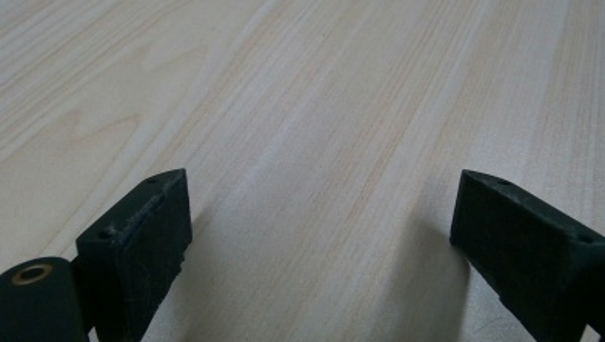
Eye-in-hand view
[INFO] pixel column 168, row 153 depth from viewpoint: 4.6 in
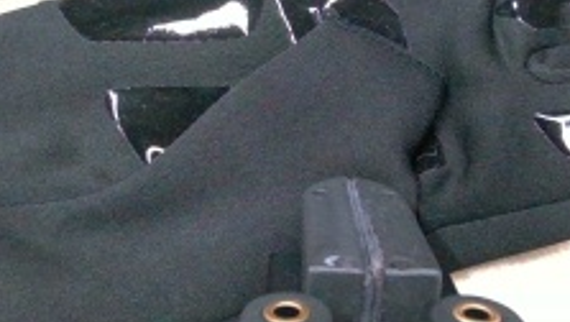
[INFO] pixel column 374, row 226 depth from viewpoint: 3.4 in
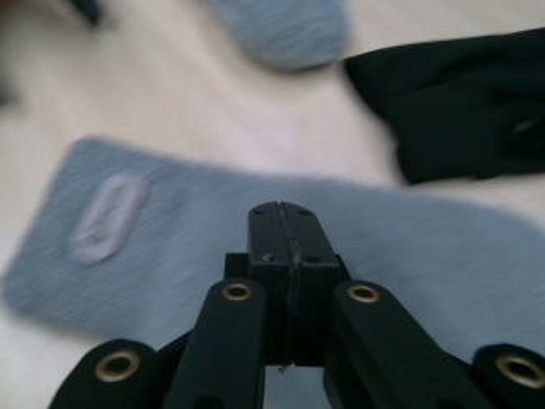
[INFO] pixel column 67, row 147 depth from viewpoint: 7.5 in
